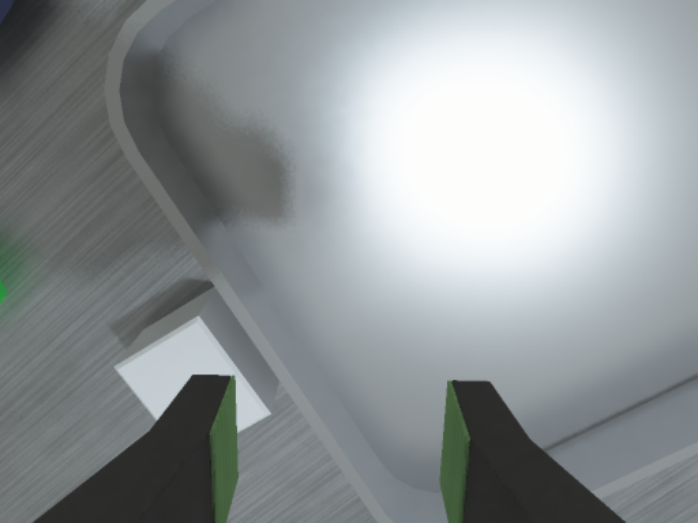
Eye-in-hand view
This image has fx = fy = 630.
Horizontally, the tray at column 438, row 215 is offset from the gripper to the right.
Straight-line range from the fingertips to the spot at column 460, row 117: 155 millimeters.
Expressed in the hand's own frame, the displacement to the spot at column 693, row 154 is 130 millimeters right, 29 millimeters up and 142 millimeters forward.
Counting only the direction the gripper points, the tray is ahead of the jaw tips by 142 millimeters.
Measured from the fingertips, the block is 125 millimeters away.
